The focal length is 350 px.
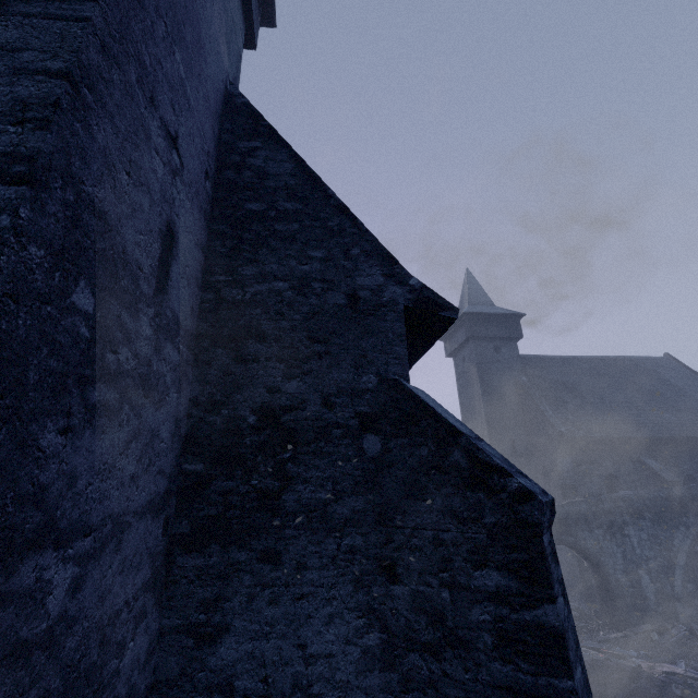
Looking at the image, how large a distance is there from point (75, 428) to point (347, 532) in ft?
8.13

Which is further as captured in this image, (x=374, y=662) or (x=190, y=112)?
(x=190, y=112)

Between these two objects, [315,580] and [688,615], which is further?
[688,615]

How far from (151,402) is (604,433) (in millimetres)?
21343

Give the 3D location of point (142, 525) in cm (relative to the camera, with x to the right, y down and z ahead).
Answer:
(-157, 134, 265)

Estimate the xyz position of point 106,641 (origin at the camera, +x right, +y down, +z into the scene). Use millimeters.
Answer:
(-1517, 1831, 2182)

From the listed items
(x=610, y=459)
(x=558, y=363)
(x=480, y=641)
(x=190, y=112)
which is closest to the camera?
(x=480, y=641)

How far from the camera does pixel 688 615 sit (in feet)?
39.0

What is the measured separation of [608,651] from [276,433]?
14257 millimetres

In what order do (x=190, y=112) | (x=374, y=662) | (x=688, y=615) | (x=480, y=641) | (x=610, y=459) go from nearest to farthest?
(x=480, y=641) < (x=374, y=662) < (x=190, y=112) < (x=688, y=615) < (x=610, y=459)

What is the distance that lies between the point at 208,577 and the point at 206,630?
40 centimetres

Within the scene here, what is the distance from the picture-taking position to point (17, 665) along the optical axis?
1.52 metres

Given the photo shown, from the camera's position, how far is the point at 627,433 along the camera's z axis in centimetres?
1798

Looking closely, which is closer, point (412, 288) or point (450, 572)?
point (450, 572)

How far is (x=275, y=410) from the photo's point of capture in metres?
3.73

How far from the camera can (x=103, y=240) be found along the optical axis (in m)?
2.16

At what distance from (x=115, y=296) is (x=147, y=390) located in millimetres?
821

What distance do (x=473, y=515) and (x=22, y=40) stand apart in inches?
171

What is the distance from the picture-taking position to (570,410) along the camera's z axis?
64.1 ft

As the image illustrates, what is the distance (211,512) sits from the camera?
3328 millimetres

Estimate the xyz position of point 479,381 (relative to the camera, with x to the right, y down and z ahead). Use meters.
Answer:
(7.97, 1.97, 21.34)

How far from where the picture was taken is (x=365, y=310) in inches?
168

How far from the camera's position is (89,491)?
6.63 feet
